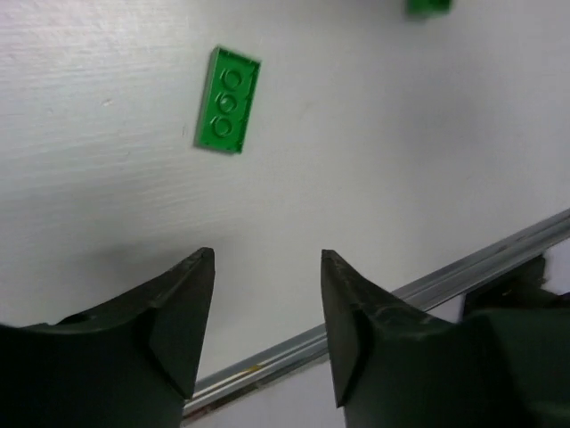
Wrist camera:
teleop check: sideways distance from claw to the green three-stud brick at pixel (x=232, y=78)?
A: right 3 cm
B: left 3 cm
B: left 3 cm
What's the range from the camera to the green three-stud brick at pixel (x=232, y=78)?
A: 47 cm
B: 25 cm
B: 25 cm
